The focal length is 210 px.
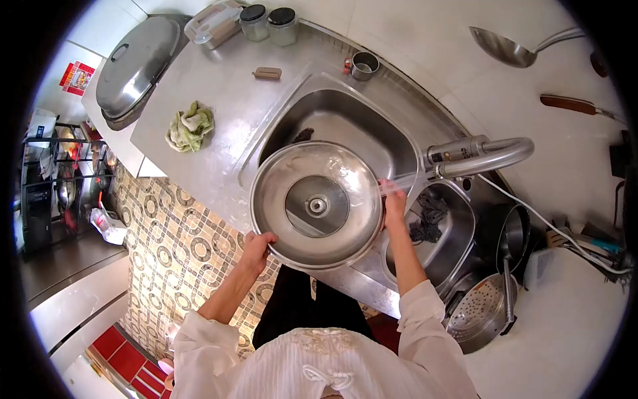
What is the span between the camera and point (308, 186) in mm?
694

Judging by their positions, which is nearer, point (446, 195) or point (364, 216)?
point (364, 216)

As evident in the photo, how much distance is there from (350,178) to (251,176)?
0.842 feet

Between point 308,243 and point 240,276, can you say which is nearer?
point 240,276

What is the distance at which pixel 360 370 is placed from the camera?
0.220 meters

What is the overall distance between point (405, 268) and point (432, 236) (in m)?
0.337

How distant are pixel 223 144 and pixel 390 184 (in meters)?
0.453

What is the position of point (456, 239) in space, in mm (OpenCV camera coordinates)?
(486, 103, 660)

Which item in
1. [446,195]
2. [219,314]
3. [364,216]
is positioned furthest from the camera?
[446,195]

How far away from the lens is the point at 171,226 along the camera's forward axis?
48.96 inches

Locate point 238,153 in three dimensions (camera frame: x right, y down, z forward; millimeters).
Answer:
(-230, -152, 482)

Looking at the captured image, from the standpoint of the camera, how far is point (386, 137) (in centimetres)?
56.3

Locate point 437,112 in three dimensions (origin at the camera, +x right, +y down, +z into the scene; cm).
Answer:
(31.1, -28.2, 47.1)

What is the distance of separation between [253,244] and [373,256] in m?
0.319

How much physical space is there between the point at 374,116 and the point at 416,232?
424mm

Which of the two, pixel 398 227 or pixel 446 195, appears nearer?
pixel 398 227

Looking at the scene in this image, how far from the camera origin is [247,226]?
1.671 feet

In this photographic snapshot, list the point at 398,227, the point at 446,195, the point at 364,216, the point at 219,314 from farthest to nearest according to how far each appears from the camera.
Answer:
the point at 446,195, the point at 364,216, the point at 398,227, the point at 219,314

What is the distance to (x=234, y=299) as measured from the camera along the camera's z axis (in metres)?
0.357

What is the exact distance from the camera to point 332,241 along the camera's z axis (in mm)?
486

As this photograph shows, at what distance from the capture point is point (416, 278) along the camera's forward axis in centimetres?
38.8

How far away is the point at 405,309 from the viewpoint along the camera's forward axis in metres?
0.363

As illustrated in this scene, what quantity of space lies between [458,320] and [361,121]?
2.666ft
